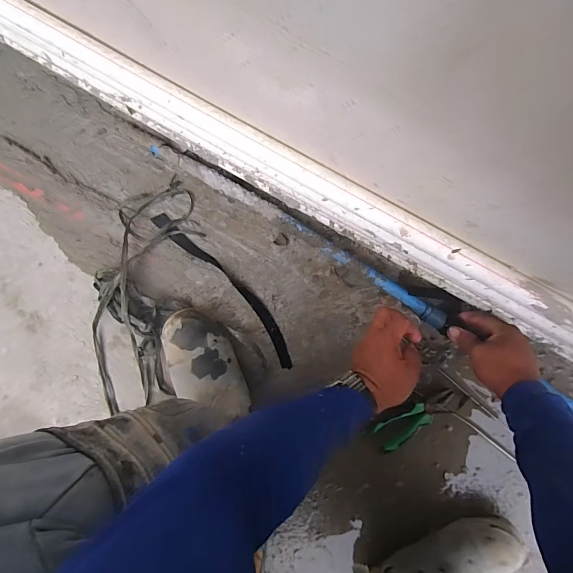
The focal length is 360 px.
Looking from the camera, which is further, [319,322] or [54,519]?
[319,322]

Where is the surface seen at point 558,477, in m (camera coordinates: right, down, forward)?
(0.276, 0.194, 0.367)

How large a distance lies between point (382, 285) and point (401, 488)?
378 mm

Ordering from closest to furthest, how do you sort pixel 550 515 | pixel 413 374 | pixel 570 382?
pixel 550 515
pixel 413 374
pixel 570 382

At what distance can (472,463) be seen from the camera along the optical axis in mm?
648

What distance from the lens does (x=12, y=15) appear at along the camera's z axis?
1.195 feet

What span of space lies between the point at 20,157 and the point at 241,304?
0.462 m

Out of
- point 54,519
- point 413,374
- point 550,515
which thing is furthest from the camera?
point 413,374

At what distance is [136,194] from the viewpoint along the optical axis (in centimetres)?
63.2

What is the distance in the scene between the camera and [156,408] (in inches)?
18.24

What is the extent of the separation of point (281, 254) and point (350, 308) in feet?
0.504

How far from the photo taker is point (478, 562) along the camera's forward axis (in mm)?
596

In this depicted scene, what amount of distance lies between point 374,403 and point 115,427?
1.020ft

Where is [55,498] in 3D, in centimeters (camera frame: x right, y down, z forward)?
(-17.7, 16.3, 27.8)

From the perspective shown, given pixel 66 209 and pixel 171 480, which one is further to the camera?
pixel 66 209

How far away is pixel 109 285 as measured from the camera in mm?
639

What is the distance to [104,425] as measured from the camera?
0.402 metres

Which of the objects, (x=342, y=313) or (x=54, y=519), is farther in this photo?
(x=342, y=313)

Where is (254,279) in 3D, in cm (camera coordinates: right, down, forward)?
(-5.5, -1.1, 63.5)

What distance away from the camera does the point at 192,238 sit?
0.636 meters

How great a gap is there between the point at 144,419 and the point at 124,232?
12.98 inches

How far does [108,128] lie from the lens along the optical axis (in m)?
0.629

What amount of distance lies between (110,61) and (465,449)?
29.95 inches
